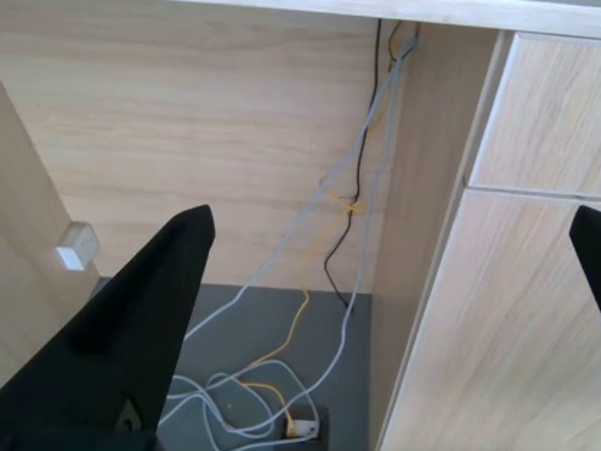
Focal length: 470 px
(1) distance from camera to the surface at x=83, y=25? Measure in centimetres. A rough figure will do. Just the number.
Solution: 86
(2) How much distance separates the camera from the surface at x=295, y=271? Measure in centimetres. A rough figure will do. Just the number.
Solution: 124
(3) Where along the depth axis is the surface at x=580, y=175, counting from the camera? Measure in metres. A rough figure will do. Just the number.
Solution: 0.37
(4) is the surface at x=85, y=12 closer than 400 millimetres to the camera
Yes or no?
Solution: no
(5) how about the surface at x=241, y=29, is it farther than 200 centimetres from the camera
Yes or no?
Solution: no
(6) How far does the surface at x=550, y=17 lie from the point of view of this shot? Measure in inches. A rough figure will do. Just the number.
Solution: 11
